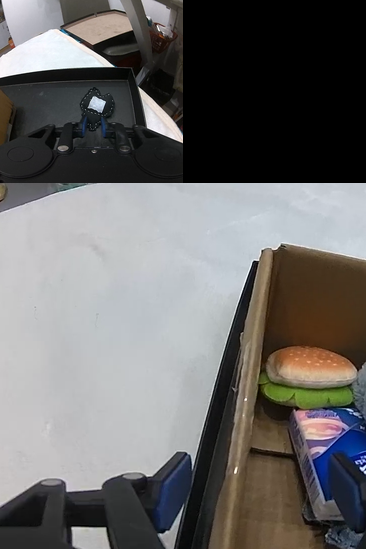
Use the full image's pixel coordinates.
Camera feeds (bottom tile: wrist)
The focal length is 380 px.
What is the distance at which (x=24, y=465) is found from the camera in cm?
24.2

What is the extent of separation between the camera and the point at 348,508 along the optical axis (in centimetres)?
9.6

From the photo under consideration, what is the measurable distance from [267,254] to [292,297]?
0.04m

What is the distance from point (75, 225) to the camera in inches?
17.90

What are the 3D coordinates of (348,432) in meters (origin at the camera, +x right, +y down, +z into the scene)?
(0.088, 0.036, 0.185)

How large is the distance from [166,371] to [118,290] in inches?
4.52

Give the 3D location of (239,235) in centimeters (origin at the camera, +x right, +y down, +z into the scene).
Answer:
(6.1, -14.9, 40.4)

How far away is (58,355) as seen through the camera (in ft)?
1.01

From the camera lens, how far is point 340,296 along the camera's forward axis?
0.20 m

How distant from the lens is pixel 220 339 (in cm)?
30.3

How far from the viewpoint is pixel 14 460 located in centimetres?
24.5

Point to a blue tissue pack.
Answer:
(334, 455)

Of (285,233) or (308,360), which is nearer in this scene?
(308,360)

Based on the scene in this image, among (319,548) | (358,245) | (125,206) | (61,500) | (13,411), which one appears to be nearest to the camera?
(61,500)

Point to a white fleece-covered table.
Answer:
[40,337]

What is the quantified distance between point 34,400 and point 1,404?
31mm

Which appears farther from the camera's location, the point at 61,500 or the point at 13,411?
the point at 13,411

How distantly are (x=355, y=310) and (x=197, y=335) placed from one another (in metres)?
0.14

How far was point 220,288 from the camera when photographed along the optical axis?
0.35 metres

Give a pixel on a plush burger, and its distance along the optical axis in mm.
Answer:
(308, 375), 205 mm
